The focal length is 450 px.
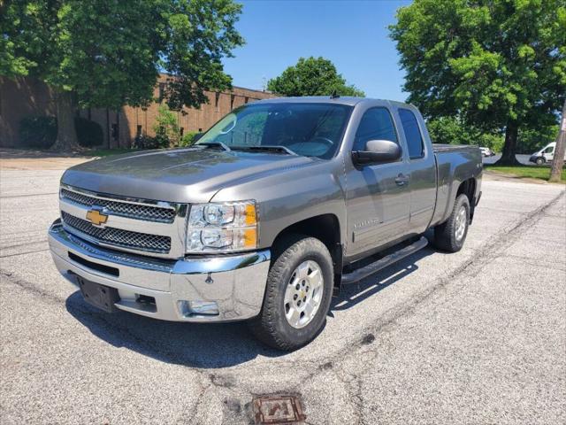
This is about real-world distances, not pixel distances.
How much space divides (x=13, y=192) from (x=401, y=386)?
10.5m

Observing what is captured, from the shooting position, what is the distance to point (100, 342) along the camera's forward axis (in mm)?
3434

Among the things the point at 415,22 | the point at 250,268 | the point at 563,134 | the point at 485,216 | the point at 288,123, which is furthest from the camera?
the point at 415,22

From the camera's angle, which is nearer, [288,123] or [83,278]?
[83,278]

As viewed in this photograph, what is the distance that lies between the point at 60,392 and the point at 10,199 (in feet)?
26.6

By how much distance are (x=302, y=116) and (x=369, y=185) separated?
0.93 meters

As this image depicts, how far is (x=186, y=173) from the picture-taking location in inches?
122

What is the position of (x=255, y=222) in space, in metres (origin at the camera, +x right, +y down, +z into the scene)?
(-0.18, 0.07, 2.89)

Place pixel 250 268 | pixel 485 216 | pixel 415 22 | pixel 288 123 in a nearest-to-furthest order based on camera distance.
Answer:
pixel 250 268
pixel 288 123
pixel 485 216
pixel 415 22

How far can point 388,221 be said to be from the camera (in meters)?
4.37

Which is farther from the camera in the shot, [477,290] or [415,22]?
[415,22]

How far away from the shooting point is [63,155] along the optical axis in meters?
24.7

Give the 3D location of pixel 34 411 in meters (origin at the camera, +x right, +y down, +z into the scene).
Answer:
(-1.44, 1.15, 2.60)

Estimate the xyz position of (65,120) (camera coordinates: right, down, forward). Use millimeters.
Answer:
(-12969, -5468, 26812)

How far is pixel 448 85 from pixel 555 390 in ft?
94.4

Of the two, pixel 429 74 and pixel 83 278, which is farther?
pixel 429 74

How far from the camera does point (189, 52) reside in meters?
26.3

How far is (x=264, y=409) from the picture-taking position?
8.74 feet

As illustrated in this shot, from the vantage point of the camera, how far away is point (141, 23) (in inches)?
859

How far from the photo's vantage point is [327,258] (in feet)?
11.5

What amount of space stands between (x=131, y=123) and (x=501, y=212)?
108ft

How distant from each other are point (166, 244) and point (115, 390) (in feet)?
3.16

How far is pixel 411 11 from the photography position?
28.5 m
